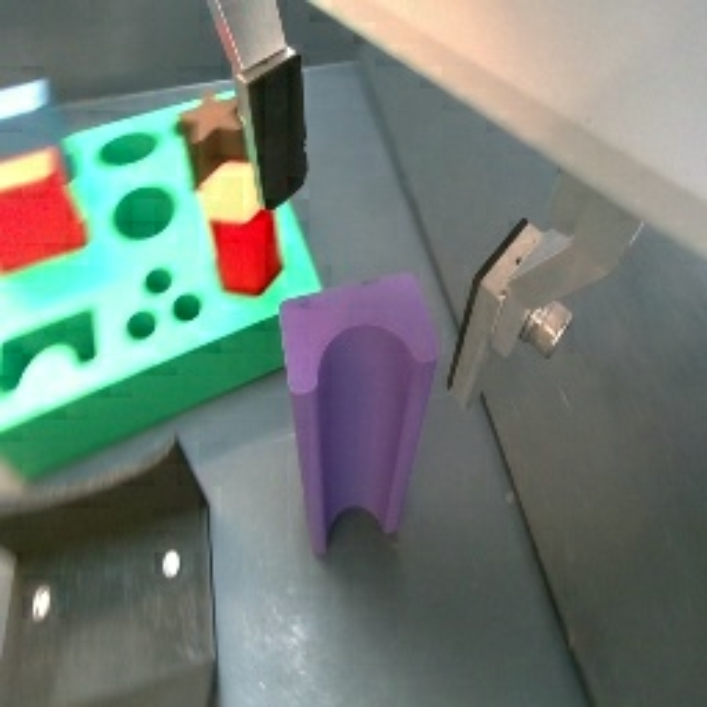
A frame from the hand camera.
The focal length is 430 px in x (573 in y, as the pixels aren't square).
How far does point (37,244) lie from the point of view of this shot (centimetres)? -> Its depth is about 31 centimetres.
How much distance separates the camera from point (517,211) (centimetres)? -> 33 centimetres or so.
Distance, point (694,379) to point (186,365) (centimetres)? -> About 31 centimetres.
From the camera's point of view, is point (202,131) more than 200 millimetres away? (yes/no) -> yes
